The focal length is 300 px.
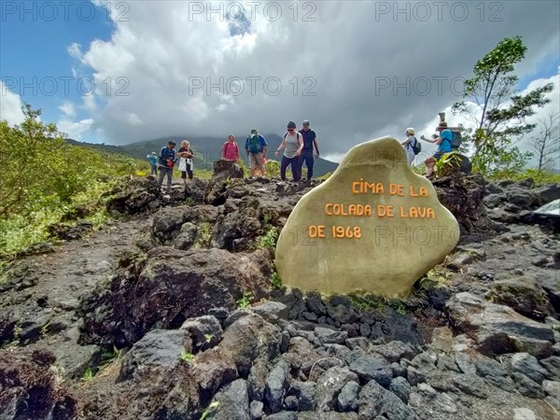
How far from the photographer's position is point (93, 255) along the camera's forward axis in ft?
25.8

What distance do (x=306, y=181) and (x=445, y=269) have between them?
5.37m

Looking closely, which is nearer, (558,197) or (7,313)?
(7,313)

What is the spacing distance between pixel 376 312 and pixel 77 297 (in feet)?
17.9

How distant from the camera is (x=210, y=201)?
966 centimetres

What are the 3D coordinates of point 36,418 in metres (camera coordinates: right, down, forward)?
(-1.82, 1.57, 2.28)

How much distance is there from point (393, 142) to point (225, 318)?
382cm

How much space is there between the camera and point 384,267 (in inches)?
192

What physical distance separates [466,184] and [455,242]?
12.1ft

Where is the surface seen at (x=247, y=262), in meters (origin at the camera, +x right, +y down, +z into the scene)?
(-0.48, 0.79, 4.57)

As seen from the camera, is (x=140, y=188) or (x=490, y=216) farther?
(x=140, y=188)

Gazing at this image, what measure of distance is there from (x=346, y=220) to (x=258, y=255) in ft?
5.02

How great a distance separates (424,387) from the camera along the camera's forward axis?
307 cm

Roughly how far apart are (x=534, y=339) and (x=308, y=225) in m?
3.12

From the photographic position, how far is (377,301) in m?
4.70

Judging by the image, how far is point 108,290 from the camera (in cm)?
433

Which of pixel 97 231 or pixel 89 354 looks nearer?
pixel 89 354

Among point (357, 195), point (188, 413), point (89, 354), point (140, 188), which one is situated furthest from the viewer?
point (140, 188)

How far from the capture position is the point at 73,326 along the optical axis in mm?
4664

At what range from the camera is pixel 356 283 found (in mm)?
4805

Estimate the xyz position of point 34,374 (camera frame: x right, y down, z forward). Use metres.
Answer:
(-1.95, 1.31, 2.42)

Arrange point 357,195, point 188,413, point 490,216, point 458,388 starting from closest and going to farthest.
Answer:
point 188,413 < point 458,388 < point 357,195 < point 490,216

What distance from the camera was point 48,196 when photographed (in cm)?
1048
